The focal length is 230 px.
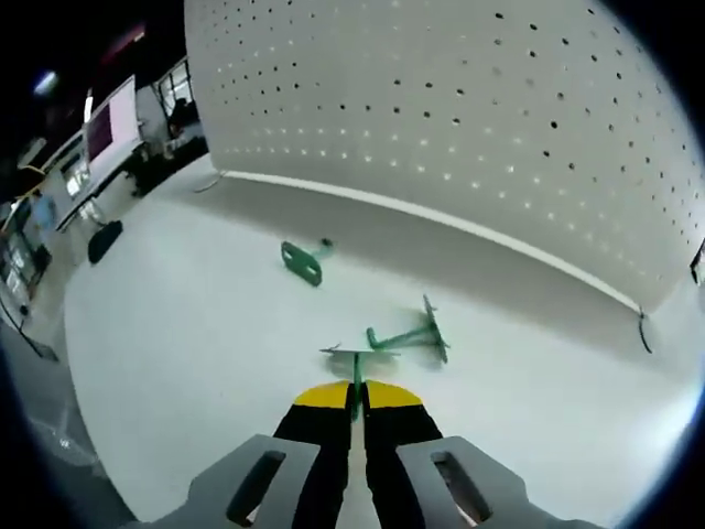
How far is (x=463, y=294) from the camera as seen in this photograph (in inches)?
6.27

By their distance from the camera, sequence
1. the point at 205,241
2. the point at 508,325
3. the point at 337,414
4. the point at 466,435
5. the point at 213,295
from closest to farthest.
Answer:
the point at 337,414 < the point at 466,435 < the point at 508,325 < the point at 213,295 < the point at 205,241

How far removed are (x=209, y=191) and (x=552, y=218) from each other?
1.427 feet

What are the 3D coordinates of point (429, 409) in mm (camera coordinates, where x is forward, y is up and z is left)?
(109, -76, -40)

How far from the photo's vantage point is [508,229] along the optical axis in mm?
184

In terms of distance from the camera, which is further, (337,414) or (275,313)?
(275,313)

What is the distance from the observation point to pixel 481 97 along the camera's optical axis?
0.117 metres

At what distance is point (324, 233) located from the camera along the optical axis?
0.682ft

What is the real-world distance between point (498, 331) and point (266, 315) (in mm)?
163

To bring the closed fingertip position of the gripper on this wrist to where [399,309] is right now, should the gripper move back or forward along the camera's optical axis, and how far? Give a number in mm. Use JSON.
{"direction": "forward", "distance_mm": 26}

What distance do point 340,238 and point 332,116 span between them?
121mm

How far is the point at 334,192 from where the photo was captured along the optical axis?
253 millimetres

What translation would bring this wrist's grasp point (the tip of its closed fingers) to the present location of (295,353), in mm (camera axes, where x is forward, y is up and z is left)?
(7, 6, 49)

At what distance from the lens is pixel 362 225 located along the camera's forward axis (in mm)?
213

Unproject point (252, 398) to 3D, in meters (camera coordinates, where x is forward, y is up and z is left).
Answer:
(0.114, -0.074, 0.062)

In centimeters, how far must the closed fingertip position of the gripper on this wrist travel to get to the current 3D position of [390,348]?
1.5

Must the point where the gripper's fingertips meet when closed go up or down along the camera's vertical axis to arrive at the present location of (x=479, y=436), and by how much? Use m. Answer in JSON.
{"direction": "down", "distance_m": 0.037}

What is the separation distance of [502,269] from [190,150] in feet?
9.215

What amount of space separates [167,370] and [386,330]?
0.164m

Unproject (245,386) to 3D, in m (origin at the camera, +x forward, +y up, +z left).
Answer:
(0.119, -0.069, 0.068)

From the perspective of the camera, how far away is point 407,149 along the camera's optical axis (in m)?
0.181

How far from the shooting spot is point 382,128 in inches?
6.92

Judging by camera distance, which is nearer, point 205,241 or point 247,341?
point 247,341

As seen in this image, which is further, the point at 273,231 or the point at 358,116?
the point at 273,231

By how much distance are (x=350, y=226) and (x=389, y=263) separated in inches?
2.25

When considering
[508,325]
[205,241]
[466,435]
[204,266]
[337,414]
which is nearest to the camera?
[337,414]

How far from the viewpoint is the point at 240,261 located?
189mm
